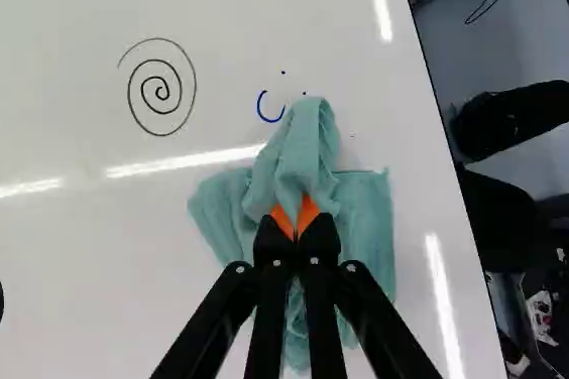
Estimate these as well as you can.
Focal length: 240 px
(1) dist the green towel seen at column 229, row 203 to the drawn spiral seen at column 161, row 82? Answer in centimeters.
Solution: Approximately 14.6 centimeters.
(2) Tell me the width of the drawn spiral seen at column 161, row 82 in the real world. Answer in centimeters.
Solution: roughly 7.0 centimeters
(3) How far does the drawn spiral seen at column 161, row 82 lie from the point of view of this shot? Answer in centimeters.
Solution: It's about 24.3 centimeters away.
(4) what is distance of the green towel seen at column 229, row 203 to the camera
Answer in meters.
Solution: I'd say 0.207 meters.
